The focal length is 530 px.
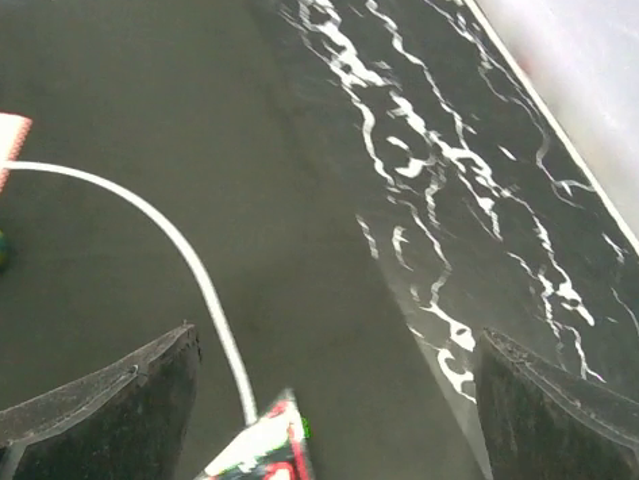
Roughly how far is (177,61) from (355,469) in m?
0.290

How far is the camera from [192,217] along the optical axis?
325mm

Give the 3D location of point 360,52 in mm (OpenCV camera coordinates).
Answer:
(28, -129, 372)

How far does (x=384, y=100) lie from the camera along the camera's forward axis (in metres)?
0.354

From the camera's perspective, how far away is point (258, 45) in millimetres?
379

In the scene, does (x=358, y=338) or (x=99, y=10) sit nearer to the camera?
(x=358, y=338)

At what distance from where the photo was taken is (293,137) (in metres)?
0.345

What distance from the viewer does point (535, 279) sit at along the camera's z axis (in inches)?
11.79

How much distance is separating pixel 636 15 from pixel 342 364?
253mm

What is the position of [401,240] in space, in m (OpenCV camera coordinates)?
(0.049, 0.000, 0.313)

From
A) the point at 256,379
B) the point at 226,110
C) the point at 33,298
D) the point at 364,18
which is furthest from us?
the point at 364,18

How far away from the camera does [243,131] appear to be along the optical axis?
0.349 metres

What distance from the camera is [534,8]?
37.1 centimetres

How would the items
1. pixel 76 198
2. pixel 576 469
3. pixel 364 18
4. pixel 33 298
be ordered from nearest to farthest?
1. pixel 576 469
2. pixel 33 298
3. pixel 76 198
4. pixel 364 18

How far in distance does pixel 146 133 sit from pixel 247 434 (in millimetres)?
203

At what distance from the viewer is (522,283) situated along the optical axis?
0.299 meters

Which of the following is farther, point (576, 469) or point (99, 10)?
point (99, 10)

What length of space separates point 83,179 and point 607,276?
12.72 inches

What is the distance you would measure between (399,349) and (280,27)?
0.242 metres

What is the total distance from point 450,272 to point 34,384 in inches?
9.42

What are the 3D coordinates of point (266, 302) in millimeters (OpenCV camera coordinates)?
(-30, 35, 301)

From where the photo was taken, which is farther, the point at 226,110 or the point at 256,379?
the point at 226,110

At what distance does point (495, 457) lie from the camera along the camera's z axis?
12.4 centimetres
